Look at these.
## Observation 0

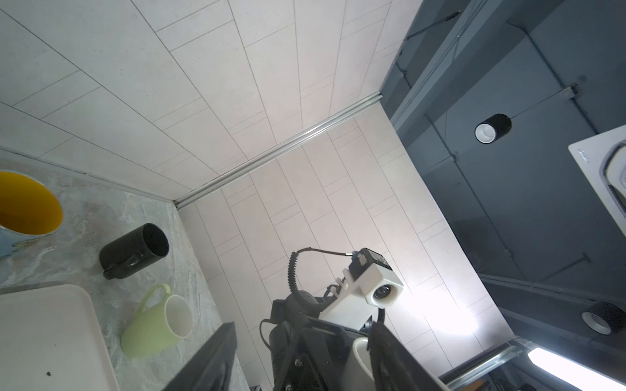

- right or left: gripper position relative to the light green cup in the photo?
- Right
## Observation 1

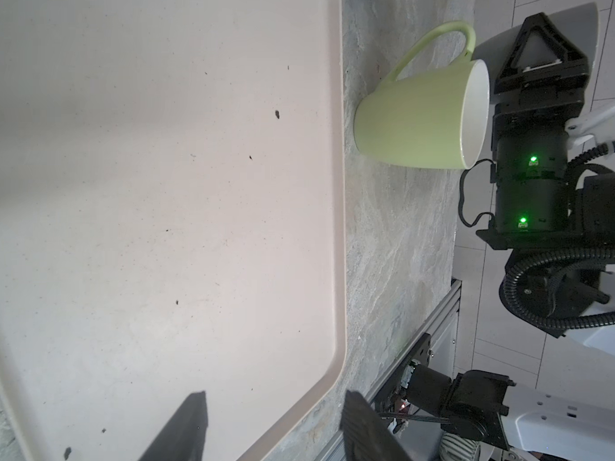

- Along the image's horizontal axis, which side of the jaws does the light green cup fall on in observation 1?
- Right
